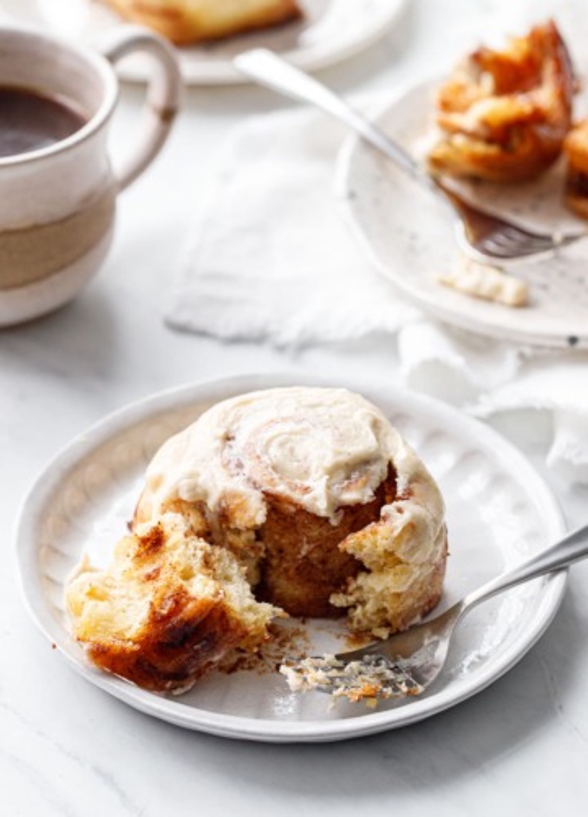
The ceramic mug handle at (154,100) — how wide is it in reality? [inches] Close to 1.2 inches.
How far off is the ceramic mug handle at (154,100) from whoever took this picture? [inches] 29.8 inches.
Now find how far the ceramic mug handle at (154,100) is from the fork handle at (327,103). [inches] approx 3.1 inches
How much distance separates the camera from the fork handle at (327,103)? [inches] Around 31.5 inches.
